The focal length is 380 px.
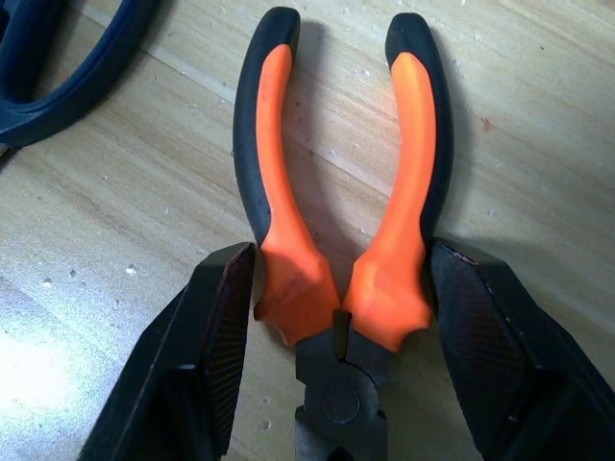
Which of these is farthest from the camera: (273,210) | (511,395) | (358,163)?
(358,163)

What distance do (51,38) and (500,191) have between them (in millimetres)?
148

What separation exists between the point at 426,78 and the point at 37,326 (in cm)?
12.6

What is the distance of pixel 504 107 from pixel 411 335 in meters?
0.075

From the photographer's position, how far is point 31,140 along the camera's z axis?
0.113 meters

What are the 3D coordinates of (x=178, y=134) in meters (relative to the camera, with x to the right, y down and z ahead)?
(-0.038, -0.029, 0.116)

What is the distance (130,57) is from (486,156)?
11.5 cm

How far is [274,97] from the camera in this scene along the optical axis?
100mm

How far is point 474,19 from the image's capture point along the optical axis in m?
0.120

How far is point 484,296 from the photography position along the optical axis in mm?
70

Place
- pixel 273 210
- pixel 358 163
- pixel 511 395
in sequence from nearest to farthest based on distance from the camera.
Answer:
pixel 511 395 < pixel 273 210 < pixel 358 163

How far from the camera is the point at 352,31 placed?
4.75 inches

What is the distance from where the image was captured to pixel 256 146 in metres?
0.096

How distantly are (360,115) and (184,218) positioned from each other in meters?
0.061

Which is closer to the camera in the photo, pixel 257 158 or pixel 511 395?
pixel 511 395

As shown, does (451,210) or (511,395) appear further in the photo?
(451,210)

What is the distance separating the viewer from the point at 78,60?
0.394 ft

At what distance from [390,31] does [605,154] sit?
7.3 cm

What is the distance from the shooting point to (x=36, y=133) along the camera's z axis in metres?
0.112

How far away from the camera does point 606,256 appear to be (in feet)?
0.346

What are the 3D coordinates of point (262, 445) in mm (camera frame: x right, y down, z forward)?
(-10, 56, 97)

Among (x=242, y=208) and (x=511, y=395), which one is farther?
(x=242, y=208)

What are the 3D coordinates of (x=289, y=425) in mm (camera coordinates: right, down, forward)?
(-3, 51, 98)
